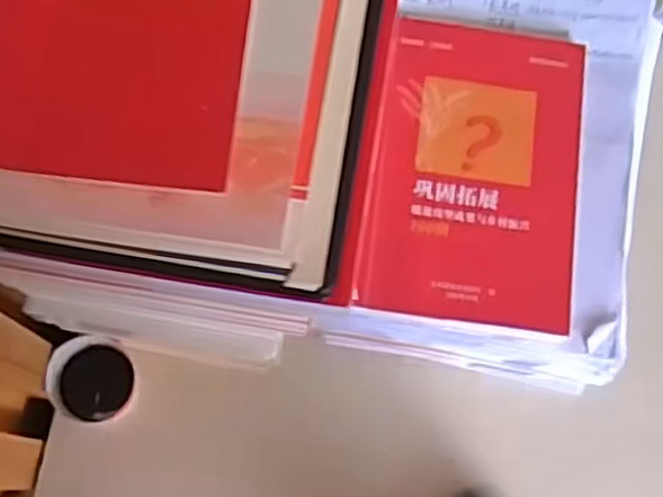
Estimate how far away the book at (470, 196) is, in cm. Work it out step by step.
Edge pixels: (496, 28), (458, 323)
True span ≈ 19.9 cm
Apparent span = √((496 − 458)² + (323 − 28)²) = 297 px
Focal length ≈ 800 px
Depth = focal length × true span ÷ apparent span = 800 × 19.9 ÷ 297 = 53.6 cm
